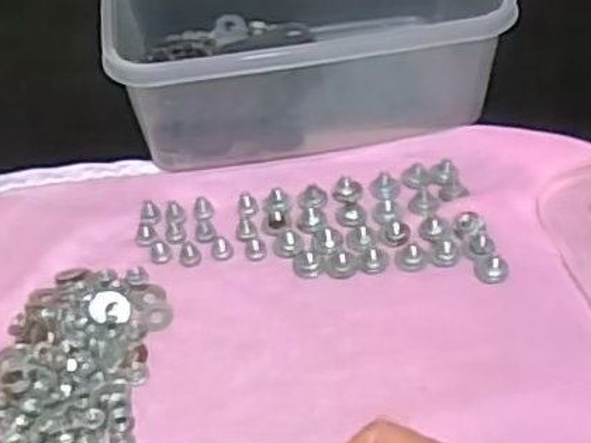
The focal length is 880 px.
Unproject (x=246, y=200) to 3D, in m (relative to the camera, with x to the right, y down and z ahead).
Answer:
(-0.029, -0.013, 0.526)

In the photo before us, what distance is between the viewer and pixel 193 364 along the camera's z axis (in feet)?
1.496

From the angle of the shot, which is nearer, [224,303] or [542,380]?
[542,380]

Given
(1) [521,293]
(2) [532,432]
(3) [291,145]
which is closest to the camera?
(2) [532,432]

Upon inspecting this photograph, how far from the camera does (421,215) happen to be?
1.671 ft

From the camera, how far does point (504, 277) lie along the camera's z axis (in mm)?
478

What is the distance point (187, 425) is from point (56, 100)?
1.037 ft

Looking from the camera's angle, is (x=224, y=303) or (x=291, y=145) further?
(x=291, y=145)

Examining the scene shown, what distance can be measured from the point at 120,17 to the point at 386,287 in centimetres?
26.6

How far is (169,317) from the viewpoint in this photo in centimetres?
47.8

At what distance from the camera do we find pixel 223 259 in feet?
1.650

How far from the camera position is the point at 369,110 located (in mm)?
568

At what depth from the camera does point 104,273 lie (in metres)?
0.497

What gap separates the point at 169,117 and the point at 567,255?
0.850ft

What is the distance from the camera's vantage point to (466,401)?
0.432 m

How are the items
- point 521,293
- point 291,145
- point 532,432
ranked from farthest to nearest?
1. point 291,145
2. point 521,293
3. point 532,432

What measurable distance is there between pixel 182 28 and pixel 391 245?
0.776 feet

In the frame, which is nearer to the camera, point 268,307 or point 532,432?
point 532,432

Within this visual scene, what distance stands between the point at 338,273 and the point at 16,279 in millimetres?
181

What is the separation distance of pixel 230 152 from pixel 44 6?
255mm

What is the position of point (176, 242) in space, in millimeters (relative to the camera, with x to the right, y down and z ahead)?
(-69, 12, 511)

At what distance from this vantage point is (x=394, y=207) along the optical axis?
1.697 ft

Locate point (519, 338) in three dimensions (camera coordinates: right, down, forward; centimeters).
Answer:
(11.5, 6.0, 45.3)
